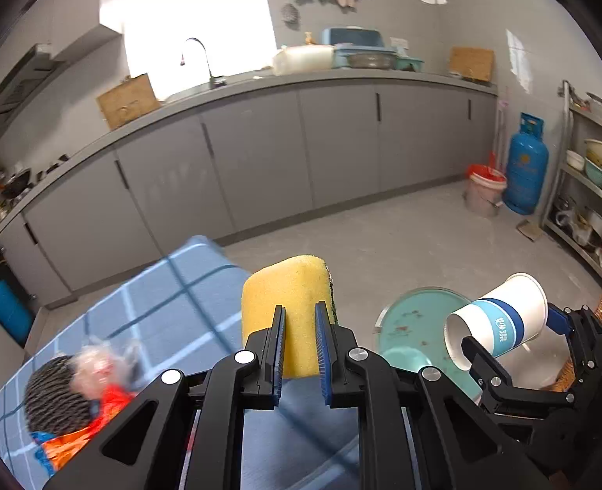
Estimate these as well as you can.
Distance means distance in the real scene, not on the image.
Distance from point (254, 350) to point (138, 160)?
=> 110.1 cm.
Depth reading at point (138, 160)?
=> 83.3 cm.
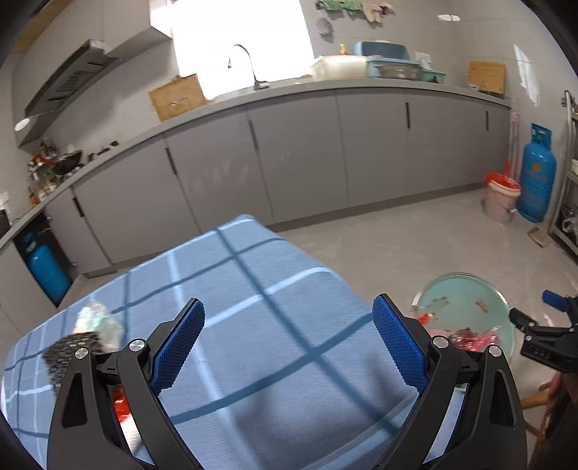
Distance from point (162, 72) to point (340, 208)?
=> 158.1 cm.
Depth reading at point (344, 385)?
=> 16.0 cm.
